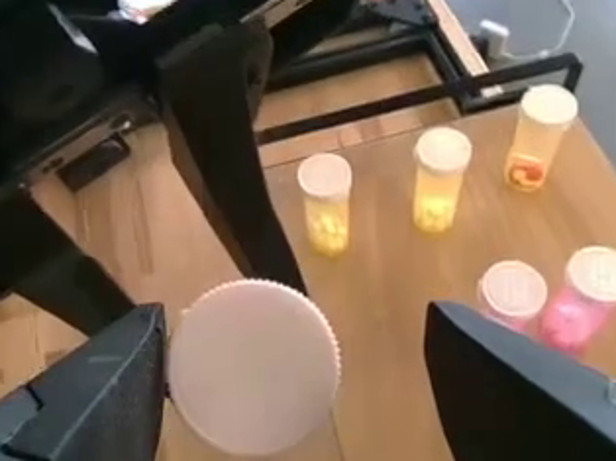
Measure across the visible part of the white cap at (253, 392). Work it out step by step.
Real span ≈ 2.7 cm
Edges: (253, 281), (253, 454)
Span in the image = 454 - 281 = 173 px
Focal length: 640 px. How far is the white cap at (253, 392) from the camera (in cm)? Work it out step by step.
Distance from the camera = focal length × real span / span in the image = 640 × 2.7 / 173 = 10.0 cm
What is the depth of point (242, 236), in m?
0.171
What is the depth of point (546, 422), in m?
0.072
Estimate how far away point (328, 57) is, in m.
0.636
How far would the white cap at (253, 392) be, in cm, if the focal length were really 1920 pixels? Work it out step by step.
Distance from the camera = focal length × real span / span in the image = 1920 × 2.7 / 173 = 30.0 cm
